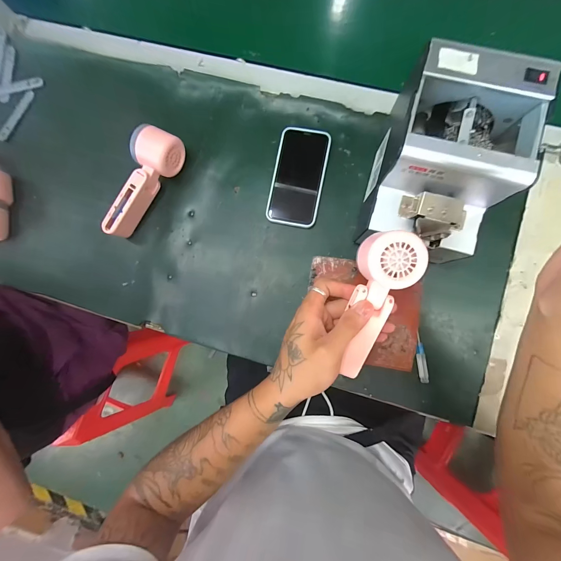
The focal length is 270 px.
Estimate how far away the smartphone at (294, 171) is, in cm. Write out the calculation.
Opposite edges: (308, 128), (288, 225)
True span across the view ~ 14.8 cm
Span in pixels = sqrt((308 - 288)**2 + (225 - 128)**2) = 99 px
Distance from the camera = focal length * true span / span in pixels = 270 * 14.8 / 99 = 40.4 cm
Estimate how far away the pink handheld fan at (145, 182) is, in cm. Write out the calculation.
Opposite edges: (164, 130), (127, 238)
True span across the view ~ 16.7 cm
Span in pixels = sqrt((164 - 127)**2 + (238 - 130)**2) = 114 px
Distance from the camera = focal length * true span / span in pixels = 270 * 16.7 / 114 = 39.6 cm
